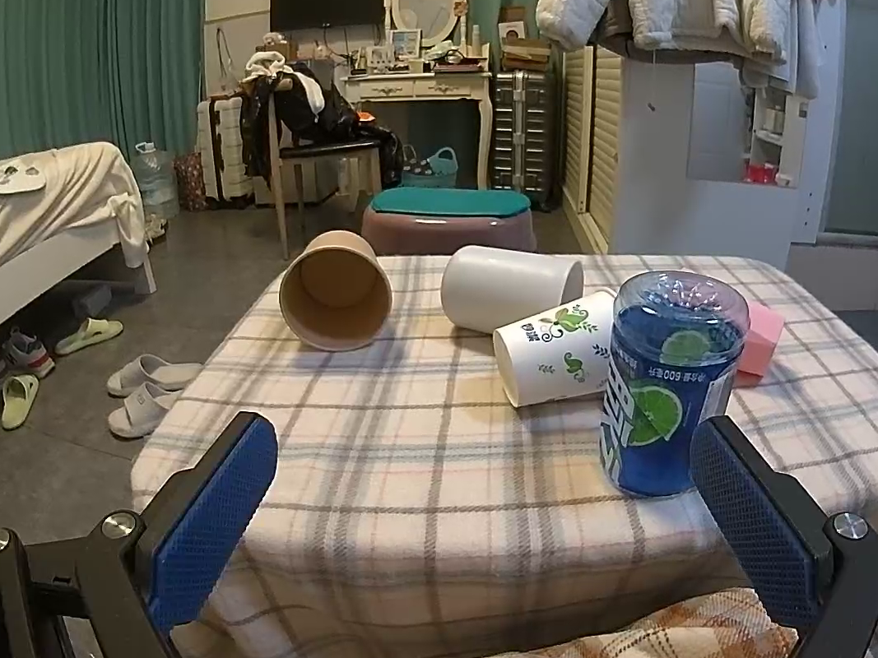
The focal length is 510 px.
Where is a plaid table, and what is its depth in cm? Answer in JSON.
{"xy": [419, 451], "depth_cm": 28.9}
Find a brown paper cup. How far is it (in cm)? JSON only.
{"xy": [334, 300], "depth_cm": 44.4}
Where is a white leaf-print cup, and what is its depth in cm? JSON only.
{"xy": [555, 360], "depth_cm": 30.4}
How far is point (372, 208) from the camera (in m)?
0.95
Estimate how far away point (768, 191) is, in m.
1.35
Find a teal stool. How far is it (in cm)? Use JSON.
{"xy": [448, 221], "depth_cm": 89.3}
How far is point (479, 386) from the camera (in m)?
0.35
